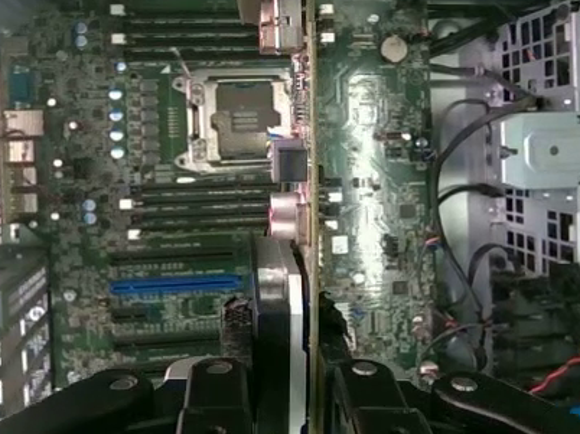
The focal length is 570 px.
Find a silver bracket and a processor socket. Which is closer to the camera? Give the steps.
Silver bracket: pixel (551, 149), depth ≈ 35.8 cm
Processor socket: pixel (237, 105), depth ≈ 41.3 cm
Compare the depths: 35.8 < 41.3
Closer: silver bracket
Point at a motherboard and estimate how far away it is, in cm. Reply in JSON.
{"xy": [147, 105], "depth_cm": 40.2}
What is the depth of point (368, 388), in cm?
9.9
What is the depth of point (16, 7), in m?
0.327
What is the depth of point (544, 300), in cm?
35.3
